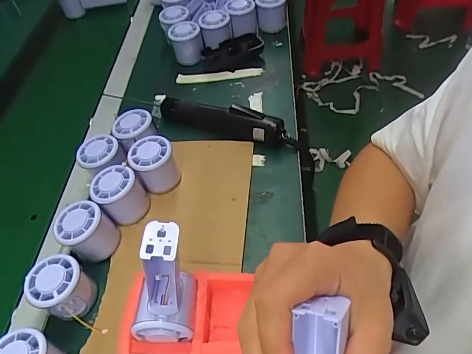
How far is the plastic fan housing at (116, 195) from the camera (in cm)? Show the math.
Edge pixels: (99, 172), (144, 215)
Real size across the view ≈ 7.9 cm
Size in the image = √((144 − 99)² + (215 − 172)²) = 62 px
Focal length ≈ 380 px
Distance from the camera = focal length × real size ÷ size in the image = 380 × 7.9 ÷ 62 = 48.4 cm
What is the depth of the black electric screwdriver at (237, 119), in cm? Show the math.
Edge pixels: (160, 111), (296, 140)
Real size across the view ≈ 20.7 cm
Size in the image = √((296 − 160)² + (140 − 111)²) = 139 px
Distance from the camera = focal length × real size ÷ size in the image = 380 × 20.7 ÷ 139 = 56.6 cm
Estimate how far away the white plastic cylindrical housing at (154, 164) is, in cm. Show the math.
Edge pixels: (144, 137), (163, 193)
Real size across the view ≈ 7.8 cm
Size in the image = √((163 − 144)² + (193 − 137)²) = 59 px
Distance from the camera = focal length × real size ÷ size in the image = 380 × 7.8 ÷ 59 = 50.2 cm
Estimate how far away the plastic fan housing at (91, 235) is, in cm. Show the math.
Edge pixels: (61, 212), (115, 250)
Real size across the view ≈ 8.0 cm
Size in the image = √((115 − 61)² + (250 − 212)²) = 66 px
Distance from the camera = focal length × real size ÷ size in the image = 380 × 8.0 ÷ 66 = 46.1 cm
